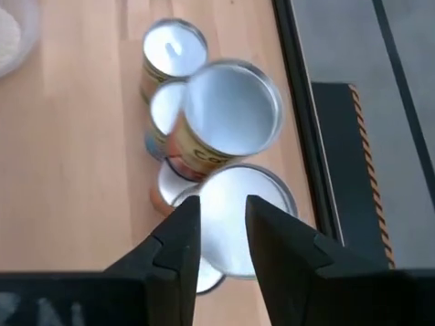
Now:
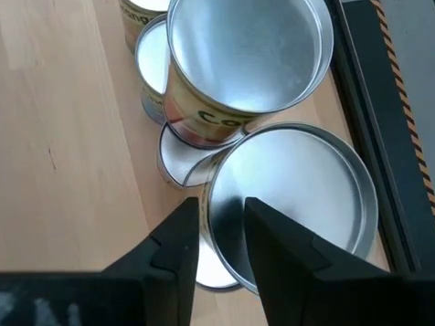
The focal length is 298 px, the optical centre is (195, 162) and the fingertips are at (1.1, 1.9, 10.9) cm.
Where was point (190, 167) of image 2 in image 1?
[178, 193]
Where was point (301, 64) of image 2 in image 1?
[264, 128]
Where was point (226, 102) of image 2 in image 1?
[212, 146]
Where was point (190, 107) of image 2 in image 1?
[188, 146]
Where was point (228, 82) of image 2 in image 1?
[218, 132]
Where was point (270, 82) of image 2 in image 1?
[243, 136]
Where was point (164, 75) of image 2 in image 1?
[171, 121]
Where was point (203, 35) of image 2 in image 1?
[201, 98]
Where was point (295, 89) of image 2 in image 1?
[259, 143]
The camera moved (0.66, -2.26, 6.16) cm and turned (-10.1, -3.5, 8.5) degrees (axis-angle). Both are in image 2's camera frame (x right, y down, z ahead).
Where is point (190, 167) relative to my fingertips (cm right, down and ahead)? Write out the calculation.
Same point in image 1: (178, 193)
Lens distortion: small
With the camera's turn undone = (178, 193) rotated by (10.1, 3.5, -8.5) degrees = (197, 141)
Shift in y = 141 - 167 = -26 px
Pixels from centre = 141 - 162 = -21 px
Depth = (focal length * move down - pixels from centre * move ahead) / shift = (298 * (-2.26) - (-21) * 6.16) / (-26) = (-673.48 - (-129.36)) / (-26) = -544.12 / (-26) = 20.9 cm
Right of the camera = (x - centre x) * depth / focal length = (190 - 195) * 20.9 / 298 = -0.4 cm
Down from the camera = (y - centre y) * depth / focal length = (167 - 162) * 20.9 / 298 = 0.4 cm
Offset = (right, down, depth) - fingertips = (-0.4, 0.4, 20.9) - (1.1, 1.9, 10.9) = (-1.5, -1.5, 10.0) cm
Between the fingers? no
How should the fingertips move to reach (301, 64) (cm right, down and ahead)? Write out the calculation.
Same point in image 1: (264, 128)
Lens distortion: small
With the camera's turn undone = (264, 128) rotated by (10.1, 3.5, -8.5) degrees = (276, 60)
Shift in x = 276 - 301 = -25 px
Pixels from centre = 276 - 195 = 81 px
Depth = (focal length * move right - pixels from centre * move ahead) / shift = (298 * 0.66 - 81 * 6.16) / (-25) = (196.68 - 498.96) / (-25) = -302.28 / (-25) = 12.1 cm
Right of the camera = (x - centre x) * depth / focal length = (301 - 195) * 12.1 / 298 = 4.3 cm
Down from the camera = (y - centre y) * depth / focal length = (64 - 162) * 12.1 / 298 = -4.0 cm
Offset = (right, down, depth) - fingertips = (4.3, -4.0, 12.1) - (1.1, 1.9, 10.9) = (3.2, -5.9, 1.2) cm
Between the fingers? no
